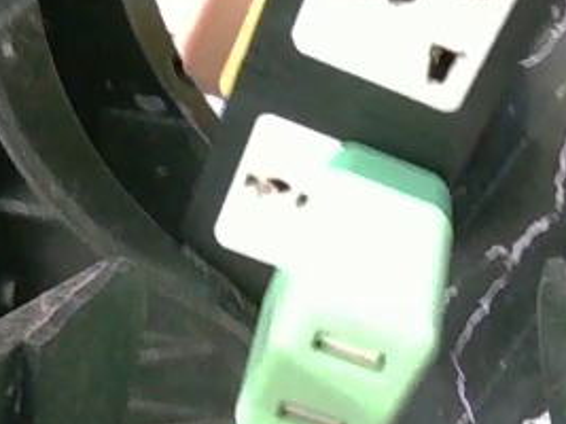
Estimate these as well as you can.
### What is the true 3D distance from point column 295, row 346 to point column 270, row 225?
I'd say 0.044 m.

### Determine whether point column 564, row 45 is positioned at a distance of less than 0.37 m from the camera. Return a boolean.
true

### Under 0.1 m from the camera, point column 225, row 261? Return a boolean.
false

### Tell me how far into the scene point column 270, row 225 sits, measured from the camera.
Looks like 0.190 m.

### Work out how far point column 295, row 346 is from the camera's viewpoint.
About 0.151 m.

